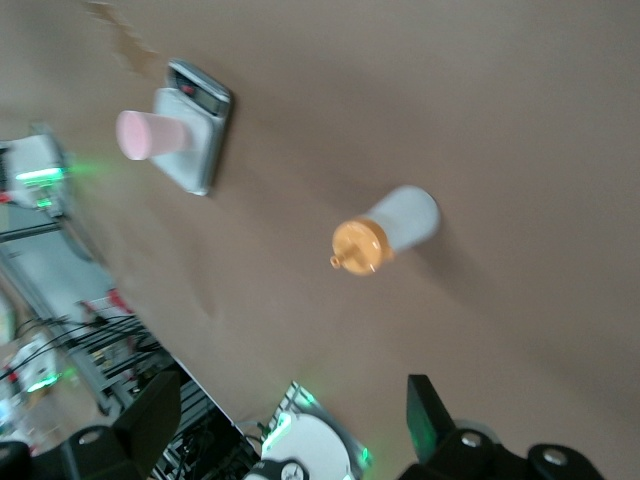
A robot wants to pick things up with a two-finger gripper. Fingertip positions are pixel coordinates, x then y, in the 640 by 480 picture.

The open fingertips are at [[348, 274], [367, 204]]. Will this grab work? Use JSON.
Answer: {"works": true}

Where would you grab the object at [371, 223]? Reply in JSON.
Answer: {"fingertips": [[352, 208], [388, 272]]}

